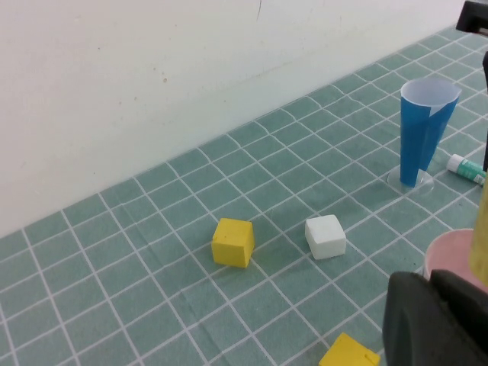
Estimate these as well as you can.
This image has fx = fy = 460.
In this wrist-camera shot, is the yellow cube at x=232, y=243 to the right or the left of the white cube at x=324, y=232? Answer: left
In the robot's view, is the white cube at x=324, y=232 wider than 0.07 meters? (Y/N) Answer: N
